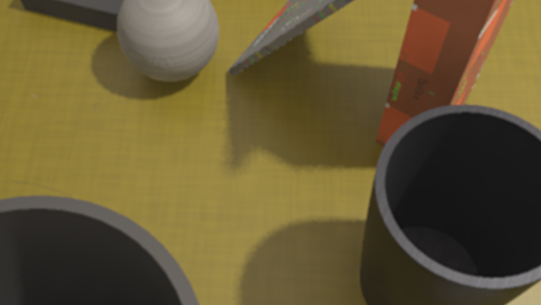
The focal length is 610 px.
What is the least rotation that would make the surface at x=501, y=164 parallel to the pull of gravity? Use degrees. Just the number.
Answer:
3
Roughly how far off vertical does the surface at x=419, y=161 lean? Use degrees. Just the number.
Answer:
3
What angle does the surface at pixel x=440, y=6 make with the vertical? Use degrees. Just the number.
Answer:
0
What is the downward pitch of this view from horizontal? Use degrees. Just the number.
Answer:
59
